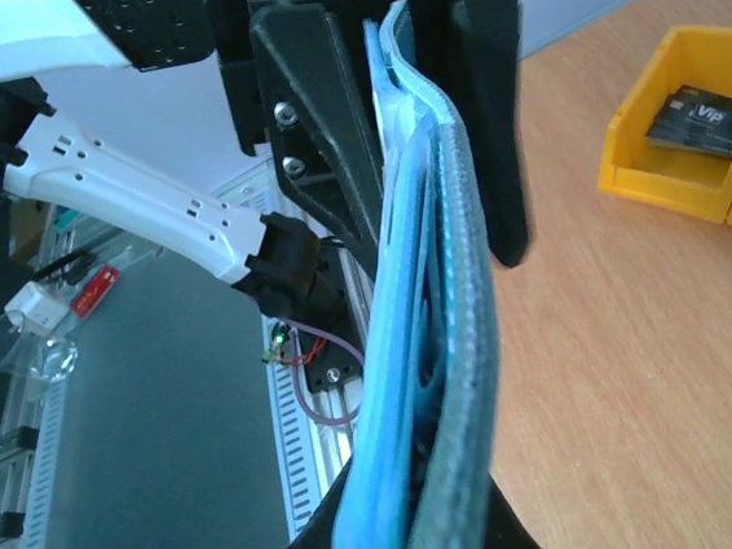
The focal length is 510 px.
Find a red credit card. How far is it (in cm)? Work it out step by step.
Location: (107, 275)
Endpoints: (76, 314), (112, 268)
Size in the image = √((112 − 76)² + (314 − 268)²) = 58 px
Actual size ≈ 8.9 cm
Depth = focal length × actual size / size in the image = 510 × 8.9 / 58 = 78.3 cm
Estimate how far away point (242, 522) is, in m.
0.519
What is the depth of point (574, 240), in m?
0.528
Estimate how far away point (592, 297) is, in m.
0.491
